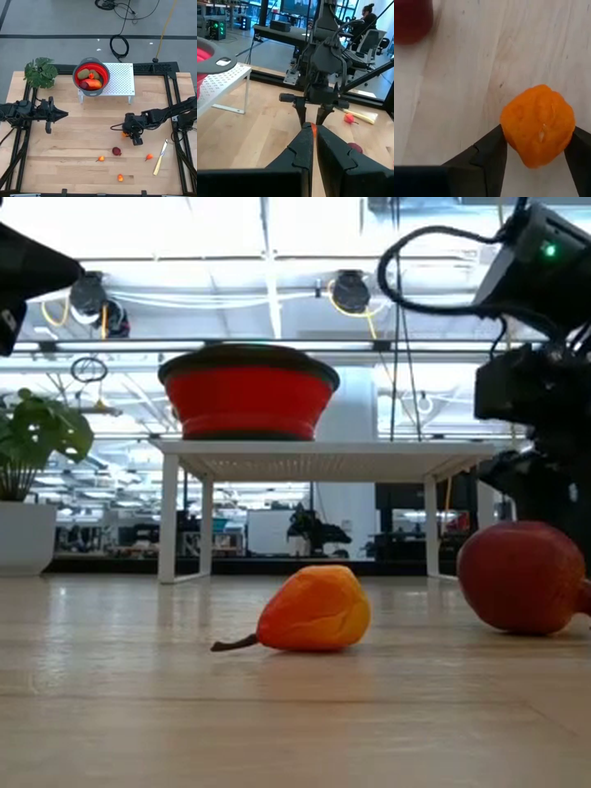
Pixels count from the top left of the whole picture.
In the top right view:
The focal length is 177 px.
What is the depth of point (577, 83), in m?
0.124
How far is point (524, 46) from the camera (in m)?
0.128
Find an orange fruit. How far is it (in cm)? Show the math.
Location: (538, 131)
Opposite edges: (517, 95), (560, 152)
Apparent size = √((560 - 517)² + (152 - 95)²) = 71 px
True size ≈ 3.6 cm
Distance = focal length · true size / apparent size = 177 · 3.6 / 71 = 9.0 cm
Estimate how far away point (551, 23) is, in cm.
13.0
